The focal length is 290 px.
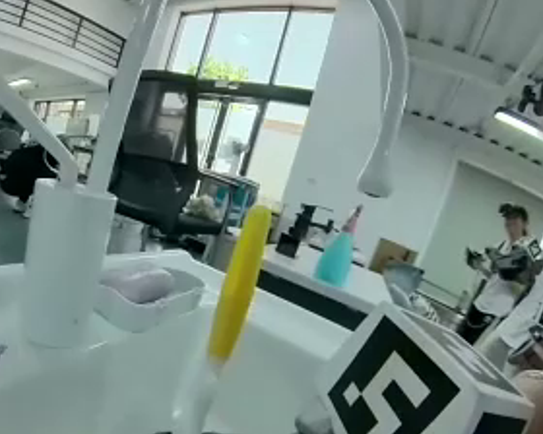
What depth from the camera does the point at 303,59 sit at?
523.1cm

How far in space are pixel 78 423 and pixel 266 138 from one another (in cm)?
549.6

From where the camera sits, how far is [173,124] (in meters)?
1.09

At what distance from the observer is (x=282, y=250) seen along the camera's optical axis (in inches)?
37.55

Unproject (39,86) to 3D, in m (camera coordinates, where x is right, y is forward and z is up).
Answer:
(-3.982, 4.317, 2.712)

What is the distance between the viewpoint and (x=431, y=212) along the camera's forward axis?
4437mm

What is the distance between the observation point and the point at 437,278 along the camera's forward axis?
4395 millimetres

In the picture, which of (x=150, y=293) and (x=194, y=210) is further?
(x=194, y=210)

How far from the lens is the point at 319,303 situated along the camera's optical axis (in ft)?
2.44

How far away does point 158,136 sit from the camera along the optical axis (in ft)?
3.73

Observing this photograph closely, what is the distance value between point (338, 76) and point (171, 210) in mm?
4501

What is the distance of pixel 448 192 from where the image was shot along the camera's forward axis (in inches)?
174.74

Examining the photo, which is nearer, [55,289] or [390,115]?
[55,289]

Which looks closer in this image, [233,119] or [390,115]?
[390,115]

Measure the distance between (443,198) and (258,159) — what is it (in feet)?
9.92

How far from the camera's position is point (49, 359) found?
0.14 m

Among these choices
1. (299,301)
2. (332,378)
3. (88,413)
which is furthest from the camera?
(299,301)

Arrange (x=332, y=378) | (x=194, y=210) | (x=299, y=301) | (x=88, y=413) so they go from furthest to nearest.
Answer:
(x=194, y=210), (x=299, y=301), (x=88, y=413), (x=332, y=378)

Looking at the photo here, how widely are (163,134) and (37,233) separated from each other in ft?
3.52

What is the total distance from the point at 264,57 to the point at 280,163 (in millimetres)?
2033

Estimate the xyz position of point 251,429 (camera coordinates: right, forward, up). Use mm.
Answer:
(-12, 284, -243)

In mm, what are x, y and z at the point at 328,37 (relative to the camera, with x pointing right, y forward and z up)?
(1026, 4811, 2938)

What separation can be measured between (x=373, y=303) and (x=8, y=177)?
9.397 ft
